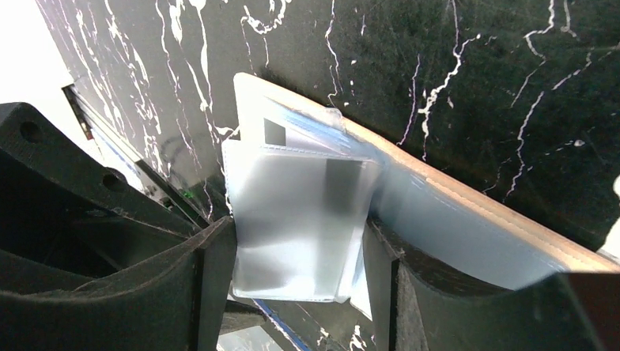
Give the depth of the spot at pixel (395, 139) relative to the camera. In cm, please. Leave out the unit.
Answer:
12.1
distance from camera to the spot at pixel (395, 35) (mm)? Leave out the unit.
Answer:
103
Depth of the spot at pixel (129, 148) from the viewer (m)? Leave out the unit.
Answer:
0.435
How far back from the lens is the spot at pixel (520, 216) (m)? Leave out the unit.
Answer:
0.096
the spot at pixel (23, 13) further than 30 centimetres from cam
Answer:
yep
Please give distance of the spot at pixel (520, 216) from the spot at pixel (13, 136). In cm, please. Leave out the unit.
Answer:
15.9
